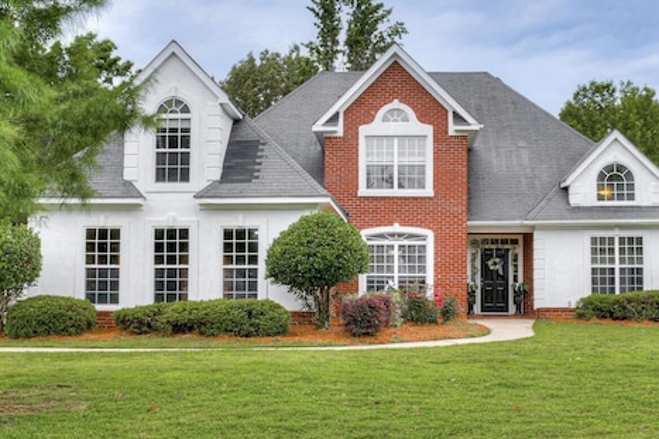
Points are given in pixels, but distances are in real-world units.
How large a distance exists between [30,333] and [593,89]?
86.5 feet

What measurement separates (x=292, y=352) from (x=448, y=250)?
808cm

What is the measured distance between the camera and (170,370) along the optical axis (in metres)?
10.2

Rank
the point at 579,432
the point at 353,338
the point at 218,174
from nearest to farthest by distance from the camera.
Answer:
the point at 579,432
the point at 353,338
the point at 218,174

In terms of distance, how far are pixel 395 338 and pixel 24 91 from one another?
1022cm

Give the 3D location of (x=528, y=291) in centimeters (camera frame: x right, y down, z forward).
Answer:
(605, 219, 2135)

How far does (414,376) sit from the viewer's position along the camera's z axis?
9.66 m

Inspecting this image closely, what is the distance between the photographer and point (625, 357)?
11191 millimetres

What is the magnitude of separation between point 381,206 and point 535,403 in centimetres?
1195

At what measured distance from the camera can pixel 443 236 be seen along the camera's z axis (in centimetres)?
1944

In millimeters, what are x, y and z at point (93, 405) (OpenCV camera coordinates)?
(-2611, 2068, 8018)

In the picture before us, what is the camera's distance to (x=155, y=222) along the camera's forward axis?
17.7 metres

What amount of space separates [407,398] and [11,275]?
10.5 meters

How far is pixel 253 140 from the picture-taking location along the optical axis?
60.9ft

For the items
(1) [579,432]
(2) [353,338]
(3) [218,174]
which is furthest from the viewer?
(3) [218,174]

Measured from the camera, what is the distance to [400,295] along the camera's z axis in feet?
57.7

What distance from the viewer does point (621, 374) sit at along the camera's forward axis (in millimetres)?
9697

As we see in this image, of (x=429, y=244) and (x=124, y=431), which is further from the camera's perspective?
(x=429, y=244)

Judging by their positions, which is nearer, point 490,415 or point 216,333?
point 490,415

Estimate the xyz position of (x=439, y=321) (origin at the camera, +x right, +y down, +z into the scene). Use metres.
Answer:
(2.86, 2.63, 18.31)

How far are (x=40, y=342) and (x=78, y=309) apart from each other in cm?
133

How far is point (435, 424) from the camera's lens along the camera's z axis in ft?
23.2
